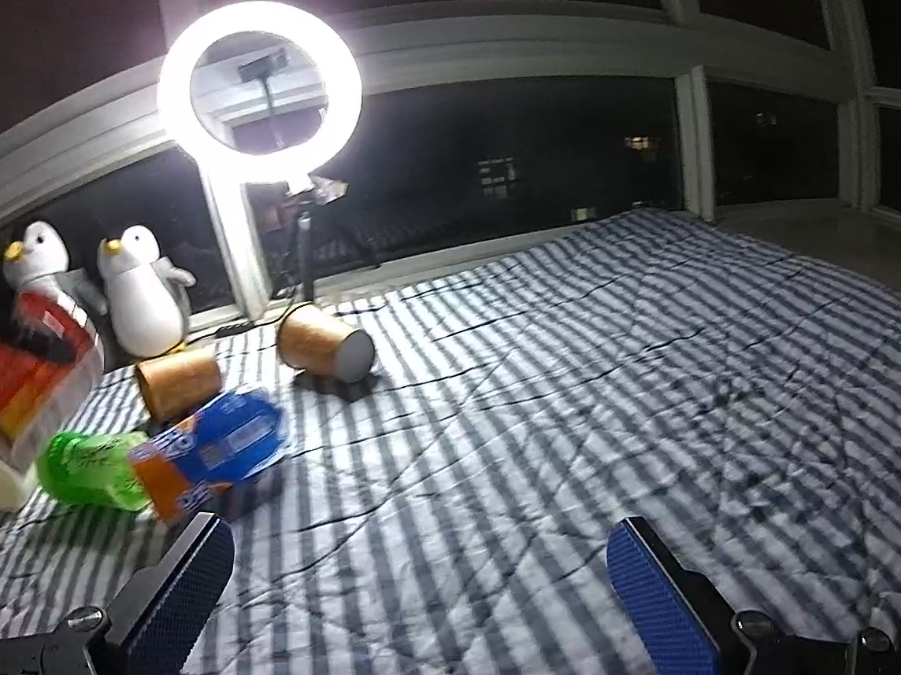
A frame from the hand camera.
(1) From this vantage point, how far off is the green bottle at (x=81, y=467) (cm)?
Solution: Approximately 33 cm.
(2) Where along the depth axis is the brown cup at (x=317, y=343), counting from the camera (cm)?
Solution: Approximately 45 cm.
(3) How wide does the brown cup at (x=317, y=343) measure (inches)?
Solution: Approximately 2 in.
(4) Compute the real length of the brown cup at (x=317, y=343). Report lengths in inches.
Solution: Approximately 4 in.
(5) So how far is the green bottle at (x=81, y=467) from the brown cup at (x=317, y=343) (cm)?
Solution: Approximately 25 cm.
